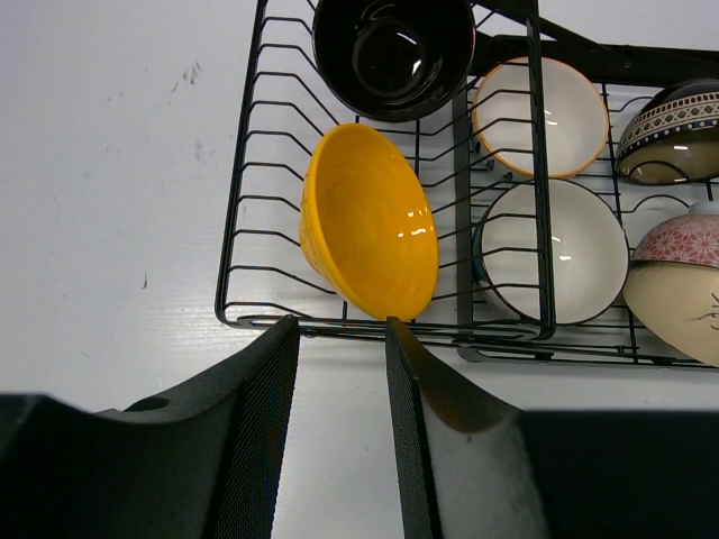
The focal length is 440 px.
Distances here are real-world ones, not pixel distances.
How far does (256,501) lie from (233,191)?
8.90 inches

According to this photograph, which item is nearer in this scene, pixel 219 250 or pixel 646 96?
pixel 219 250

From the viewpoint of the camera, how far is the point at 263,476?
100mm

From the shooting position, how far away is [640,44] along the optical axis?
18.84 inches

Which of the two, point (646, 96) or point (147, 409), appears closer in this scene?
point (147, 409)

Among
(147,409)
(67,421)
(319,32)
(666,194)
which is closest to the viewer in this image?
(67,421)

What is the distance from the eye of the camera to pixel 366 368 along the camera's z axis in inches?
15.16

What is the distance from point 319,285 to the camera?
40.2 cm

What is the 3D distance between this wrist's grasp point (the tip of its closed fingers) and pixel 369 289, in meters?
0.12

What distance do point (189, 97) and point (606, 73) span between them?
0.41 m

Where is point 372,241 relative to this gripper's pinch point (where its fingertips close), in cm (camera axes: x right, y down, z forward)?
(1.5, -3.8, 14.3)

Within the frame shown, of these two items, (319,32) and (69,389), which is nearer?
(319,32)

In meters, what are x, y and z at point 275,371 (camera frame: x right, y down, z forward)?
(-0.021, 0.025, 0.112)

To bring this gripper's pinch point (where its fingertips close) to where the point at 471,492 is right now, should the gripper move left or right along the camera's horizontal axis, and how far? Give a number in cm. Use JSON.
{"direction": "right", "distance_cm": 1.9}

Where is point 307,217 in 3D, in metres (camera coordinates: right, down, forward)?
(-0.027, -0.030, 0.239)

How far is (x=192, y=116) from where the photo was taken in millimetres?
436

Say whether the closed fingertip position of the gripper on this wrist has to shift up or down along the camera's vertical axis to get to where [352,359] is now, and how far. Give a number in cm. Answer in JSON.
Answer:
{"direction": "down", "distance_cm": 5.9}

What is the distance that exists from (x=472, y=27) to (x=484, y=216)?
13.1 cm

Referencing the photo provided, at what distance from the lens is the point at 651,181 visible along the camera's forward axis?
1.361 feet

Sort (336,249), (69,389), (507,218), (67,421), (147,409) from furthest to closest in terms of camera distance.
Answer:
(69,389), (507,218), (336,249), (147,409), (67,421)

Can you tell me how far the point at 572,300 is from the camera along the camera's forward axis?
1.048 feet

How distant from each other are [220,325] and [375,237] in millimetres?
178

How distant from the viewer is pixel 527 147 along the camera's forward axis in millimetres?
375

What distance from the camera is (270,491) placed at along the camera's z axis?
4.23 inches

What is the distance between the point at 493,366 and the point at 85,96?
47.3cm

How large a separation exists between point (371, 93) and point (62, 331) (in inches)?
13.10

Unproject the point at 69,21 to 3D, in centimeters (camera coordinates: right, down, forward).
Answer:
(-30.2, -26.2, 45.5)
